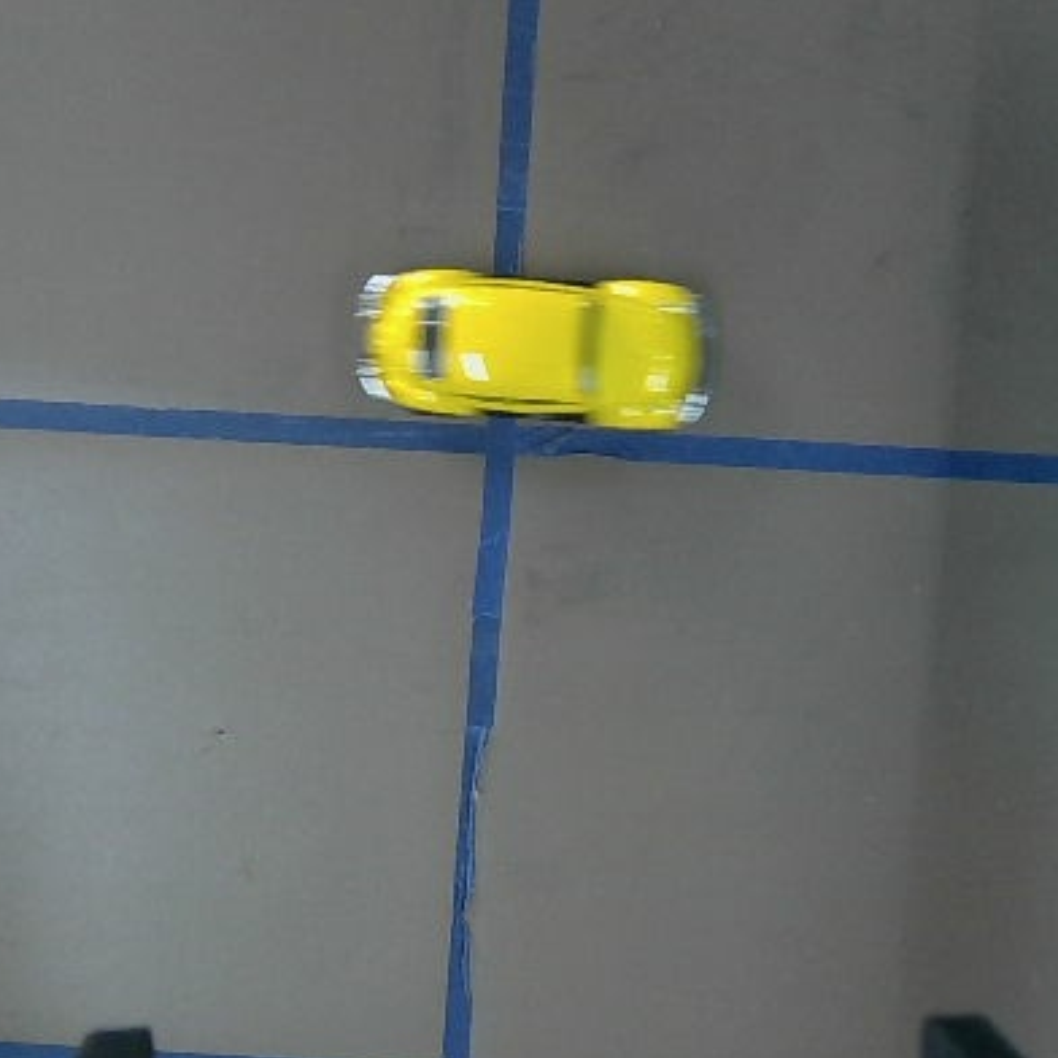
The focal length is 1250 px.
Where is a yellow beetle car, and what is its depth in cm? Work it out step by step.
Pixel: (460, 341)
Edge pixels: (366, 339), (703, 358)
Span in the image = sqrt((703 - 366)^2 + (358 - 339)^2) = 338 px
True span: about 11.3 cm
Distance = focal length * true span / span in the image = 1250 * 11.3 / 338 = 41.8 cm
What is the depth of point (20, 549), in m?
0.440
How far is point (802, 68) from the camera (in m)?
0.410
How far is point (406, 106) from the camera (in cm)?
41.4
